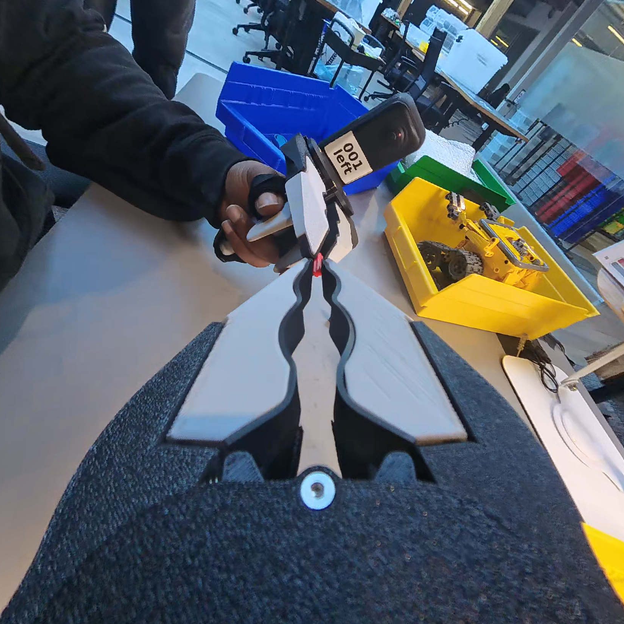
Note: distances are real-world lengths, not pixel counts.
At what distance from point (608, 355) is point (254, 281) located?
45.8cm

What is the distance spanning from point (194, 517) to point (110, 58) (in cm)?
40.3

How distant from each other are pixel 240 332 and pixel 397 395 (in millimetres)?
47

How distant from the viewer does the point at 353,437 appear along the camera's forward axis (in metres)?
0.076

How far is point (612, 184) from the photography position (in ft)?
12.039

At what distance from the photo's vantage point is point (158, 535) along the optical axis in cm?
4.9

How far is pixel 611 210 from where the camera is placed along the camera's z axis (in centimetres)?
370.9

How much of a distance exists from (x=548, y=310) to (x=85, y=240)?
0.565 meters

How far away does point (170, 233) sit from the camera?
0.321m

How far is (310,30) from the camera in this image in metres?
2.312

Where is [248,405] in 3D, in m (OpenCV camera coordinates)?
(-0.014, 0.021, 0.072)

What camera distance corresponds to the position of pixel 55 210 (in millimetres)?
292

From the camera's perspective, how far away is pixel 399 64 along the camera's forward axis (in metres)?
3.958

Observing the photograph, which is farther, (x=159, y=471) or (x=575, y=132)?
(x=575, y=132)

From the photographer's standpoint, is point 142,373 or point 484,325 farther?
point 484,325

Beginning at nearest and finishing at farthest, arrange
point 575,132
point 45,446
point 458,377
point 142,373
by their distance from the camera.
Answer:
point 458,377 → point 45,446 → point 142,373 → point 575,132

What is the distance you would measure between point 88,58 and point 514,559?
1.394 ft

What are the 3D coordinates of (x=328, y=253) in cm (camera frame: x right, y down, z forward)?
(0.9, -3.3, 16.8)

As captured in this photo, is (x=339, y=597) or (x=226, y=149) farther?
(x=226, y=149)

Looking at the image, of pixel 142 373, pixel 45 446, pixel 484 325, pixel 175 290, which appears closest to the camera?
pixel 45 446

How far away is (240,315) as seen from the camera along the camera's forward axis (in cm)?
9.9

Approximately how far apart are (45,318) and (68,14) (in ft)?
0.893

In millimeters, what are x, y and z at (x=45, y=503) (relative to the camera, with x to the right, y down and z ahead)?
(-143, 102, 177)
